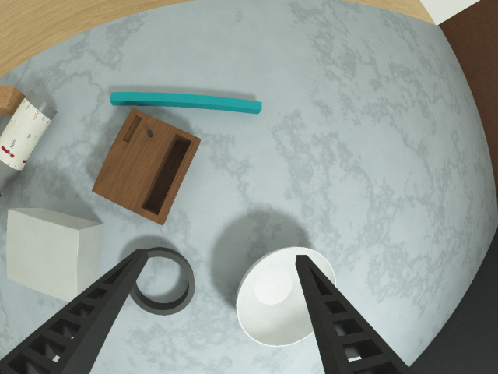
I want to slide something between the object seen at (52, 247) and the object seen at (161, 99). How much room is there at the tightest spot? 16.7 cm
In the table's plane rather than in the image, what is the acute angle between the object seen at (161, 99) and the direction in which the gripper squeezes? 1°
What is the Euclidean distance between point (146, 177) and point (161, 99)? 11.3 cm
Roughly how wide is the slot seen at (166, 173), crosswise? 2.3 cm
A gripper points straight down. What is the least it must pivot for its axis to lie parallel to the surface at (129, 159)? 90°
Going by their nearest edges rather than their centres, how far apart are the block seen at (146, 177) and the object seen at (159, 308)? 3.4 cm
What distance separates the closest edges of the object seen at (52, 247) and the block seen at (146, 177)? 3.7 cm
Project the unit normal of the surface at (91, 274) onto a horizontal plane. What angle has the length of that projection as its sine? 90°
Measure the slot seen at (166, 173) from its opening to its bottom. 3.4 cm
